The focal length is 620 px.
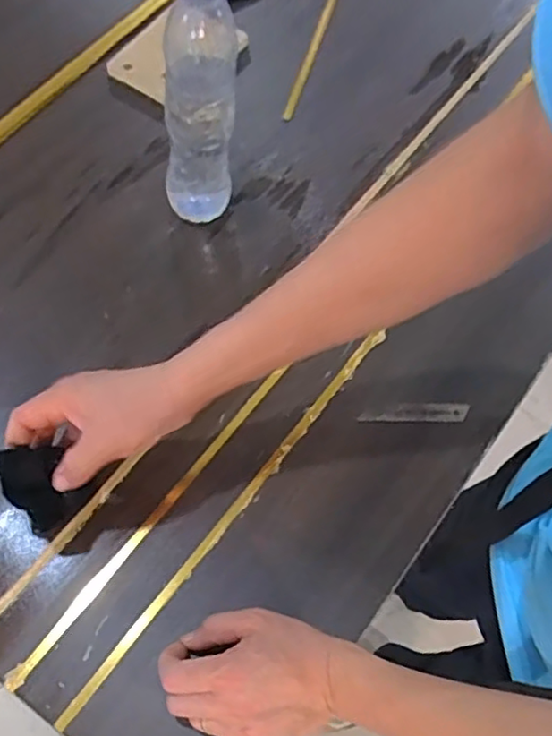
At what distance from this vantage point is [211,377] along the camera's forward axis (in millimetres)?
451

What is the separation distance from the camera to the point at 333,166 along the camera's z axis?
0.76 m

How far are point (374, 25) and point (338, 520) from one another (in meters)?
0.62

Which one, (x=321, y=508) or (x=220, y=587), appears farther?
(x=321, y=508)

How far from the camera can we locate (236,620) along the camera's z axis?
1.432 feet

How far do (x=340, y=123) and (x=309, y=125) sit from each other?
0.111 ft

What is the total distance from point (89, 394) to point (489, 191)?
0.28 metres

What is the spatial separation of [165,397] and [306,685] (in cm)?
23.0

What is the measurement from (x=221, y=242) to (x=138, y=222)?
0.09m

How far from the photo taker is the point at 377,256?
0.44 metres

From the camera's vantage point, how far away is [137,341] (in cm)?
60.9

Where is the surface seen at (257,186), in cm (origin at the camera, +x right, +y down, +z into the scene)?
(-2.6, -17.2, 73.4)

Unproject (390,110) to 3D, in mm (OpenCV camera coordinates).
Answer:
(120, -260, 806)

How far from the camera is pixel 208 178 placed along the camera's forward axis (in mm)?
656

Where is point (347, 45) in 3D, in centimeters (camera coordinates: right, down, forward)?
(7.4, -34.5, 85.7)

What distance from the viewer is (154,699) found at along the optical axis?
0.42 metres

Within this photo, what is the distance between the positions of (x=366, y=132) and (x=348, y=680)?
1.973ft

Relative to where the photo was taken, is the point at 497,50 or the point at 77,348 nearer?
the point at 77,348

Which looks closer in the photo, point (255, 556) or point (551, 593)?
point (551, 593)

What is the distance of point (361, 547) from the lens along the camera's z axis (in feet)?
1.73

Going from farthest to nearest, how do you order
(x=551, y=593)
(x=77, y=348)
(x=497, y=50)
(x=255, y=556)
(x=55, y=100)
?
(x=497, y=50)
(x=55, y=100)
(x=77, y=348)
(x=255, y=556)
(x=551, y=593)

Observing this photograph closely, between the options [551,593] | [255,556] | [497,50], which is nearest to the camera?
[551,593]

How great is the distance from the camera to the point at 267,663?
1.321 feet
